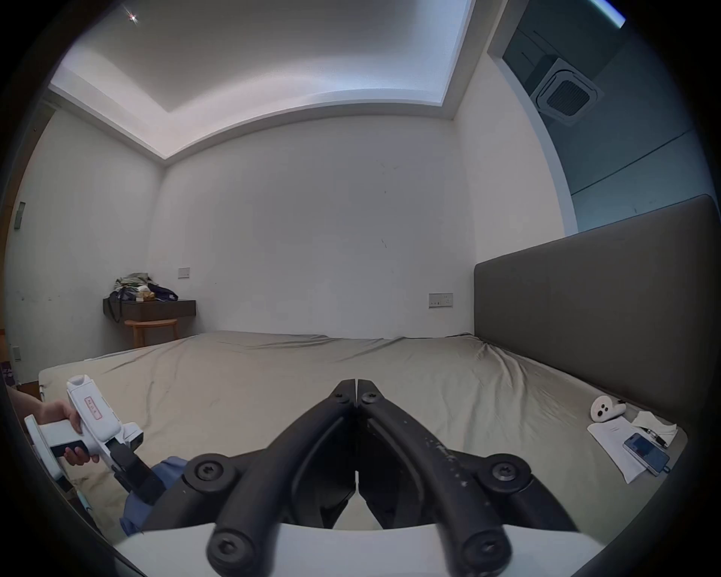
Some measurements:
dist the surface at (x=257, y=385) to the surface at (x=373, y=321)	0.94 m
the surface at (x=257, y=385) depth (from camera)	0.62 m
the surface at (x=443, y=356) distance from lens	0.96 m
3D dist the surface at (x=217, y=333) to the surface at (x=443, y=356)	1.57 m
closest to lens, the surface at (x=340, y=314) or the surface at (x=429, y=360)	the surface at (x=429, y=360)
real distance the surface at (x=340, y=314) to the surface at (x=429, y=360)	0.72 m
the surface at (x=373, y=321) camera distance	1.44 m
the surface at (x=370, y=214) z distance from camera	1.46 m
